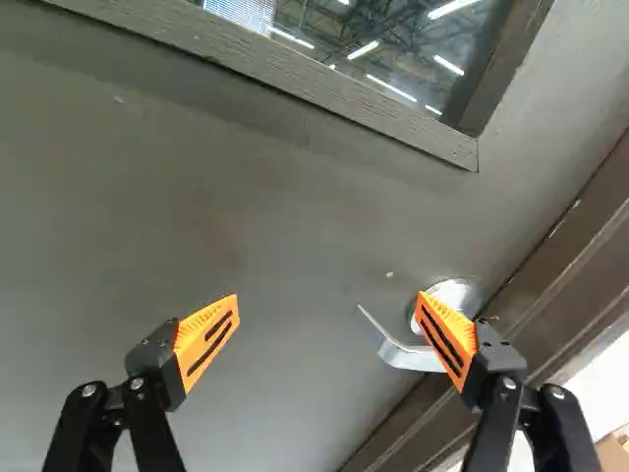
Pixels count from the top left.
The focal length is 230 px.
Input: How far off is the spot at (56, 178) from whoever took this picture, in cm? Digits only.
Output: 13.7
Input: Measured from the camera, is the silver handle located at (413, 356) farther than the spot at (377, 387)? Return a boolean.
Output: False
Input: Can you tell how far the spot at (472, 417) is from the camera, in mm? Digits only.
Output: 290
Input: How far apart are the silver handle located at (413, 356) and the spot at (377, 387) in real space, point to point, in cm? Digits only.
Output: 19.0
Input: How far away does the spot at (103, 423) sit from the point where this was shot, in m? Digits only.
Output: 0.098
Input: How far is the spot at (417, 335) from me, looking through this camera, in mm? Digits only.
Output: 293
